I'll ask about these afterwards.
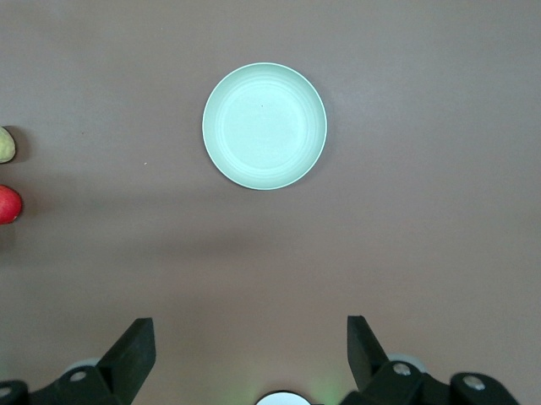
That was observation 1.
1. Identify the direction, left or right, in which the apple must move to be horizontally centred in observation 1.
right
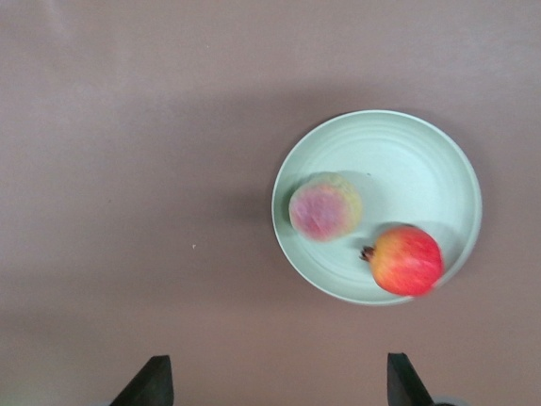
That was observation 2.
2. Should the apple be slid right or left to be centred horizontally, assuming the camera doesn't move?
left
